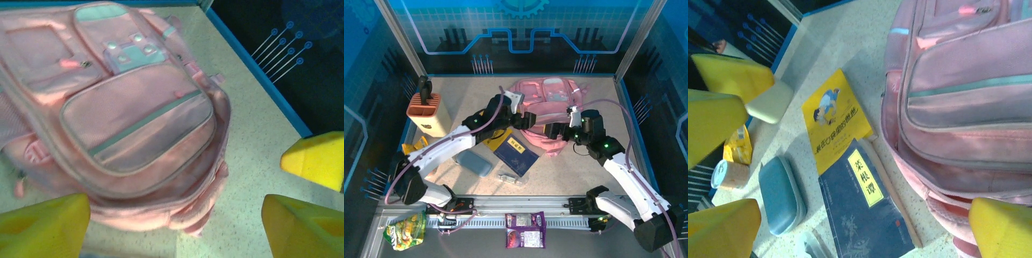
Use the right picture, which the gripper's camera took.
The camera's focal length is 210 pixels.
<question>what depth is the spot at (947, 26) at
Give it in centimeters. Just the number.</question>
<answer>31.2</answer>
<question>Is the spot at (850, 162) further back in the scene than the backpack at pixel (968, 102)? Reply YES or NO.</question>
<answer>YES</answer>
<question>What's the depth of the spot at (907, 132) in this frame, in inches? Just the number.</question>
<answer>11.4</answer>
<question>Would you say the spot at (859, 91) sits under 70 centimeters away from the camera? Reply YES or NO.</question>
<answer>YES</answer>
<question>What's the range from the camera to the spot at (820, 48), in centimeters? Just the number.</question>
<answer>62.0</answer>
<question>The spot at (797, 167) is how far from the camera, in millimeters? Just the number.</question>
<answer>474</answer>
